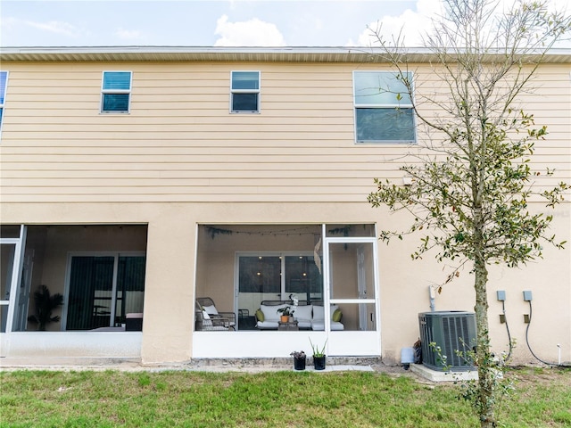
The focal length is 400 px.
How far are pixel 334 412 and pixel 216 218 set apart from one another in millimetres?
3623

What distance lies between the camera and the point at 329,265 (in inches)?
268

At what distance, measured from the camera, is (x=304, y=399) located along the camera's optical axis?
4.64 meters

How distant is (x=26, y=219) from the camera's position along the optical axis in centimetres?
673

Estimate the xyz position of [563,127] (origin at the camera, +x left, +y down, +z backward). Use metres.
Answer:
(-4.79, -1.50, -6.86)

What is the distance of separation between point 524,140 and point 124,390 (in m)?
5.17

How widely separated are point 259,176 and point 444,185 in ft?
13.0

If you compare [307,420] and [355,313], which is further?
[355,313]

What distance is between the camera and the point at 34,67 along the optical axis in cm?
719

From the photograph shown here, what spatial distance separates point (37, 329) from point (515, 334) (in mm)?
8901

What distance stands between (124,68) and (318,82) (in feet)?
11.5

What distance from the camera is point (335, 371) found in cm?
585

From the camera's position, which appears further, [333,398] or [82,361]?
[82,361]

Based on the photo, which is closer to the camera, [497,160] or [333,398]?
[497,160]

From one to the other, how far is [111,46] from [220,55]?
1871 millimetres

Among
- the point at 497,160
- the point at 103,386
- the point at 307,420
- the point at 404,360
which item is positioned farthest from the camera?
the point at 404,360

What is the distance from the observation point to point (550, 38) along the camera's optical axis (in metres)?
3.65

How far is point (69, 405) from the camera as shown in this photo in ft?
14.8

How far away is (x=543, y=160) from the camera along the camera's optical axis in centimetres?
672

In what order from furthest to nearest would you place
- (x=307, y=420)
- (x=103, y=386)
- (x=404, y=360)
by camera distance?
(x=404, y=360), (x=103, y=386), (x=307, y=420)

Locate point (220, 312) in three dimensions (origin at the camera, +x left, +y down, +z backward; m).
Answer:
(1.24, 1.89, -7.61)

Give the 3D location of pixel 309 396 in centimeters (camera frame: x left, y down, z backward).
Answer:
(-28, 217, -473)

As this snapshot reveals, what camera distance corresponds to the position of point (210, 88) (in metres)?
7.09
